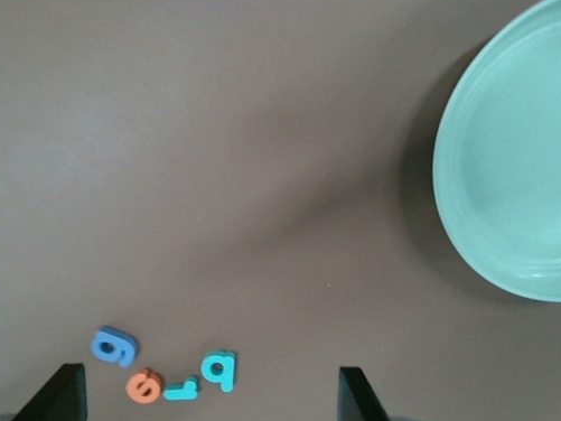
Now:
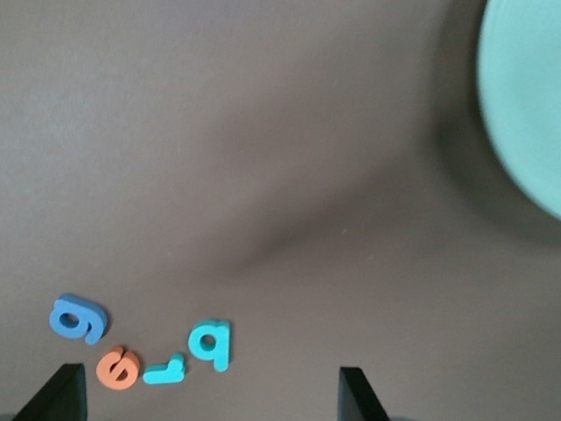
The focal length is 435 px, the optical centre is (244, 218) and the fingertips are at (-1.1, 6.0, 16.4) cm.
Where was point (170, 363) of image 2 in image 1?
[186, 383]
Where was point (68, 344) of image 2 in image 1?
[104, 365]
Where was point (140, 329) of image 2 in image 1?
[162, 355]
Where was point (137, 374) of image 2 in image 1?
[159, 391]
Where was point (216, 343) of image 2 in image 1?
[223, 369]
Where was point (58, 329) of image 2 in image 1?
[97, 354]
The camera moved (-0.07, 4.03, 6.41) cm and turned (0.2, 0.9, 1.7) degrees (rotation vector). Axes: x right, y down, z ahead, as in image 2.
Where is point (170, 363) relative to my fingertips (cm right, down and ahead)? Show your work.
Same point in image 1: (186, 383)
Lens distortion: small
With the camera's turn undone = (186, 383) rotated by (-0.2, -0.9, -1.7) degrees = (184, 387)
Shift in y = 387 - 363 = 24 px
Pixels from centre = 387 - 218 = 169 px
Depth = (focal length * move down - pixels from centre * move ahead) / shift = (435 * 4.03 - 169 * 6.41) / 24 = (1753.05 - 1083.29) / 24 = 669.76 / 24 = 27.9 cm
Right of the camera = (x - centre x) * depth / focal length = (170 - 244) * 27.9 / 435 = -4.7 cm
Down from the camera = (y - centre y) * depth / focal length = (363 - 218) * 27.9 / 435 = 9.3 cm
From the fingertips = (right, down, depth) - fingertips = (-4.7, 9.3, 27.9) - (-1.1, 6.0, 16.4) = (-3.6, 3.3, 11.5) cm
Between the fingers? no
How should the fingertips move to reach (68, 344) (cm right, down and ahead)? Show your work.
Same point in image 1: (104, 365)
Lens distortion: small
With the camera's turn undone = (104, 365) rotated by (-0.2, -0.9, -1.7) degrees = (101, 372)
Shift in x = 101 - 68 = 33 px
Pixels from centre = 101 - 244 = -143 px
Depth = (focal length * move right - pixels from centre * move ahead) / shift = (435 * (-0.07) - (-143) * 6.41) / 33 = (-30.45 - (-916.63)) / 33 = 886.18 / 33 = 26.9 cm
Right of the camera = (x - centre x) * depth / focal length = (68 - 244) * 26.9 / 435 = -10.9 cm
Down from the camera = (y - centre y) * depth / focal length = (344 - 218) * 26.9 / 435 = 7.8 cm
From the fingertips = (right, down, depth) - fingertips = (-10.9, 7.8, 26.9) - (-1.1, 6.0, 16.4) = (-9.8, 1.8, 10.5) cm
Between the fingers? no
